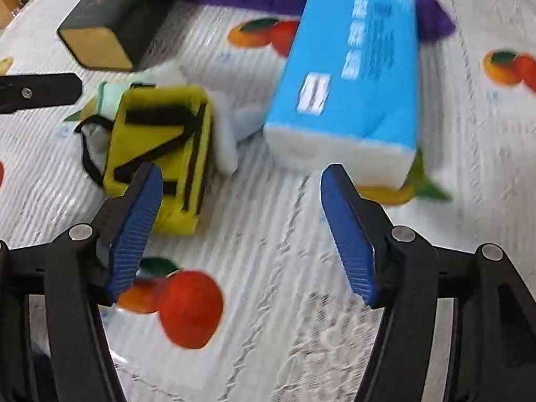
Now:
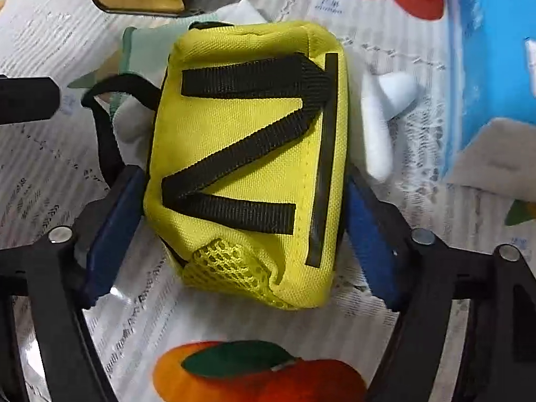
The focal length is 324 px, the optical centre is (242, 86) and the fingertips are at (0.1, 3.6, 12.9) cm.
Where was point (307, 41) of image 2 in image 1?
[190, 97]
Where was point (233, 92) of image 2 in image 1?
[151, 123]
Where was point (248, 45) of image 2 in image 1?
[159, 99]
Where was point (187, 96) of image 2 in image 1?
[127, 125]
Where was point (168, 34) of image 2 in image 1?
[121, 87]
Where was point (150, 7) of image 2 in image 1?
[113, 67]
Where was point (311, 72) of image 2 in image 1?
[190, 114]
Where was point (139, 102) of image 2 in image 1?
[104, 128]
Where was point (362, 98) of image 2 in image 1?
[220, 125]
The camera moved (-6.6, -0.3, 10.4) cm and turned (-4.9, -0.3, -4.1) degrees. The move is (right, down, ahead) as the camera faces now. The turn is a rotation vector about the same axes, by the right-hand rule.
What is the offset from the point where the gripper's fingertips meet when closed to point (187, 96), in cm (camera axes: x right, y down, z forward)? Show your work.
Same point in image 1: (127, 125)
Lens distortion: too large to triangulate
Estimated depth ≈ 12.6 cm
Right of the camera = (x − centre x) × depth / focal length = (187 − 242) × 12.6 / 324 = -2.1 cm
Down from the camera = (y − centre y) × depth / focal length = (96 − 86) × 12.6 / 324 = 0.4 cm
From the fingertips = (right, down, depth) − fingertips = (-2.1, 0.4, 12.6) − (0.1, 3.6, 12.9) = (-2.2, -3.2, -0.3) cm
If I closed now, would that point be between the fingertips? no
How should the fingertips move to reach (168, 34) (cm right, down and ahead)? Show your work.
Same point in image 1: (121, 87)
Lens distortion: too large to triangulate
Estimated depth ≈ 18.1 cm
Right of the camera = (x − centre x) × depth / focal length = (168 − 242) × 18.1 / 324 = -4.1 cm
Down from the camera = (y − centre y) × depth / focal length = (34 − 86) × 18.1 / 324 = -2.9 cm
From the fingertips = (right, down, depth) − fingertips = (-4.1, -2.9, 18.1) − (0.1, 3.6, 12.9) = (-4.2, -6.5, 5.2) cm
If I closed now, would that point be between the fingertips? no
